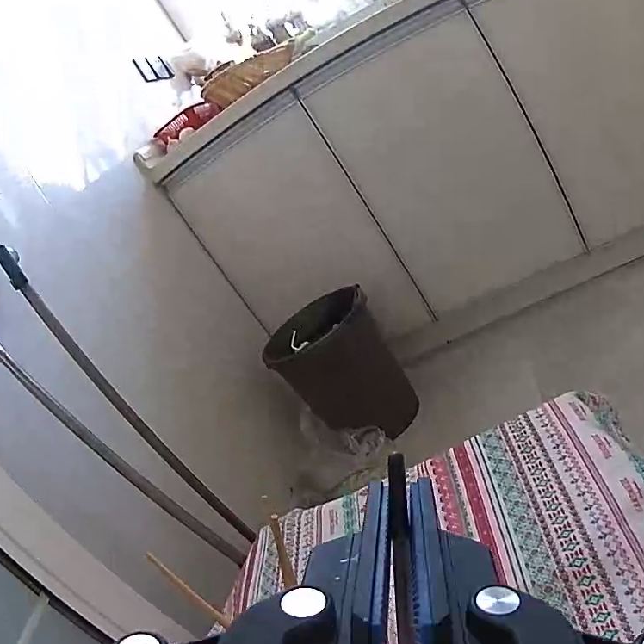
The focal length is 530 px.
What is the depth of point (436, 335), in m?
1.329
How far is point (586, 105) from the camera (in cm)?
97.7
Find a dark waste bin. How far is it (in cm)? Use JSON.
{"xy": [330, 349], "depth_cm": 103.6}
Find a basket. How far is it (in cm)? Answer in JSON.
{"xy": [225, 85], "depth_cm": 109.4}
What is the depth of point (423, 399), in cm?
123.6
